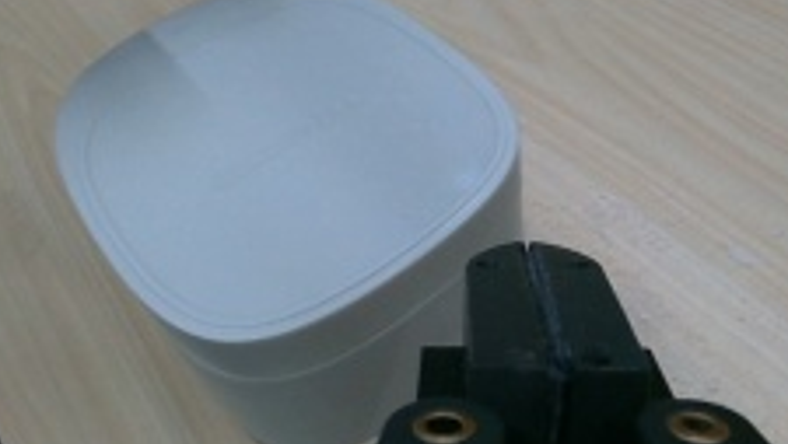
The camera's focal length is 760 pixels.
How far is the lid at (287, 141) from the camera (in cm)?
13.6
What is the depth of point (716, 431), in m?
0.071
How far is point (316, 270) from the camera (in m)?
0.119
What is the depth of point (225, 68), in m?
0.150
